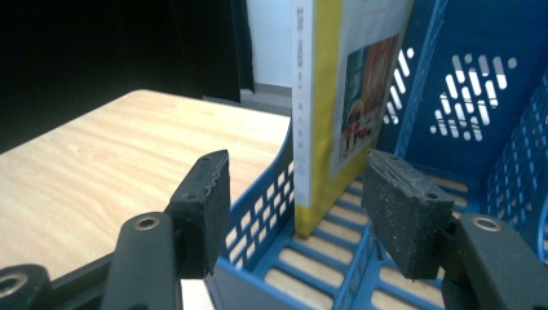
The estimated depth of the spot at pixel 52,60 from the camera is one hundred ten centimetres.
Measured from the camera, the farther of the spot at pixel 325,175 and the spot at pixel 431,235 is the spot at pixel 325,175.
The spot at pixel 420,295 sits twenty-two centimetres from the camera.
Judging by eye, the spot at pixel 500,69 is twenty-five centimetres from the camera.
A straight line from the spot at pixel 87,158 to the spot at pixel 325,175 would be thirty-five centimetres long.
The camera sees the spot at pixel 197,137 at a depth of forty-three centimetres.
